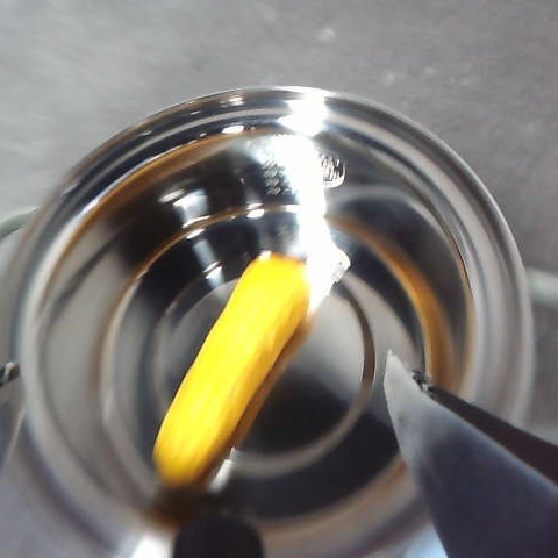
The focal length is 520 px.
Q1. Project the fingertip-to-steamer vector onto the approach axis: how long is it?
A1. about 166 mm

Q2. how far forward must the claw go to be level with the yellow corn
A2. about 113 mm

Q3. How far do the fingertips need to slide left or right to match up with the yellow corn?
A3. 13 mm right

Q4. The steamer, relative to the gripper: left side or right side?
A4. left

